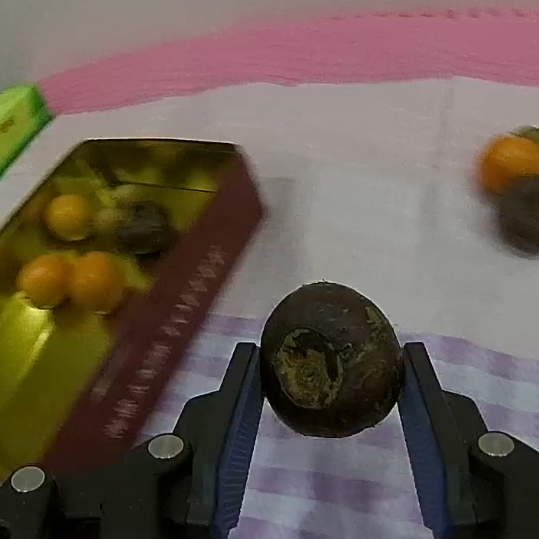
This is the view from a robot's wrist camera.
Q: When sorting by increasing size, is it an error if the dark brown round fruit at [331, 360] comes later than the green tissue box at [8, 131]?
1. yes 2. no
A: 1.
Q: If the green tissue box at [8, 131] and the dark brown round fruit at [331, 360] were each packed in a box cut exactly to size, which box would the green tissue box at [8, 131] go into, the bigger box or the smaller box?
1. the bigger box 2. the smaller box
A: 1.
